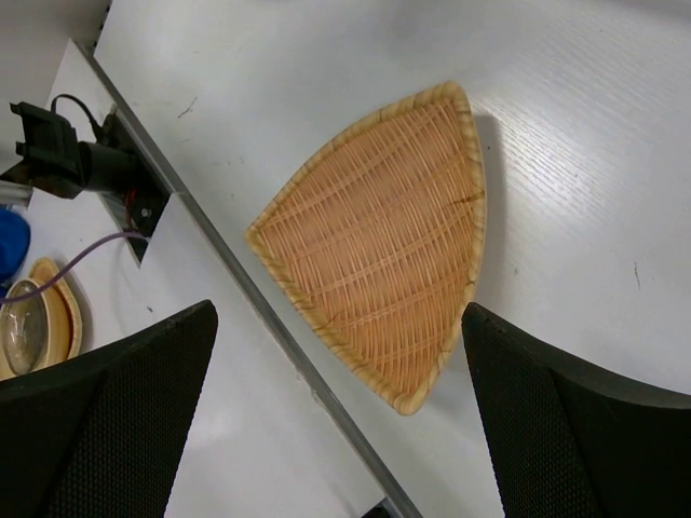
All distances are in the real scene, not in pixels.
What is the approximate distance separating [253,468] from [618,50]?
0.480 m

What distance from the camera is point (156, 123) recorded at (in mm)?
552

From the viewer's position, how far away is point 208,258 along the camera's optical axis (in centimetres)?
47.7

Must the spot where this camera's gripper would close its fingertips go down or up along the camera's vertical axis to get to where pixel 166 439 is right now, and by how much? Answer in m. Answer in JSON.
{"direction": "down", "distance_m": 0.029}

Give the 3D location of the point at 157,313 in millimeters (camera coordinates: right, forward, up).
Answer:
(-256, 544, -74)

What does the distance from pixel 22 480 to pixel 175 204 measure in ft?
1.598

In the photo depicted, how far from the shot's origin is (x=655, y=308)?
0.253 meters

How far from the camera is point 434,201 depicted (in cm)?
32.1

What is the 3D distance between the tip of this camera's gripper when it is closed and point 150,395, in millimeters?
66

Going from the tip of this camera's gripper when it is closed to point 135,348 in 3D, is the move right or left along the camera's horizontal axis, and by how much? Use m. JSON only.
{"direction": "left", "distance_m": 0.045}

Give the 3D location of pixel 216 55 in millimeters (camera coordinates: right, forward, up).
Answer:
(-159, 483, 230)

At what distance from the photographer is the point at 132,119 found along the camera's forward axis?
57.9 cm

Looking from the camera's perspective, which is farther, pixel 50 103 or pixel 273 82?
pixel 50 103

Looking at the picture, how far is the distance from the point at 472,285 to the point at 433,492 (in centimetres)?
18.0

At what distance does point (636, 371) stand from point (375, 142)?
0.242 metres

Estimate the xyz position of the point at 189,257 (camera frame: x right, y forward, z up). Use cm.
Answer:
(-19.6, 49.9, -0.2)

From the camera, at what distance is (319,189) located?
377mm

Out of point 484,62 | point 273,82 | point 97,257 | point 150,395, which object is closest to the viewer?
point 150,395

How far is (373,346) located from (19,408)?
27.7 centimetres

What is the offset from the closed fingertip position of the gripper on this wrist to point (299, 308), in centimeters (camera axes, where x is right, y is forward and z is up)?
(-4.2, 21.7, -2.6)

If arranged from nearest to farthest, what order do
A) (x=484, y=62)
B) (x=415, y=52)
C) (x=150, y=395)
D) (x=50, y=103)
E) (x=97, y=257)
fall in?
(x=150, y=395), (x=484, y=62), (x=415, y=52), (x=97, y=257), (x=50, y=103)

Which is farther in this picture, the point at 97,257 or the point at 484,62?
the point at 97,257

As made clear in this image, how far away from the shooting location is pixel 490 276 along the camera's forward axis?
309 mm

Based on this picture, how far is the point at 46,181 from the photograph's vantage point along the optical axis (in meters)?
0.468

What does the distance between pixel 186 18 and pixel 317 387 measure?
1.528 ft

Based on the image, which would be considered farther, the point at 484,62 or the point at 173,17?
the point at 173,17

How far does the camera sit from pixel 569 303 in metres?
0.279
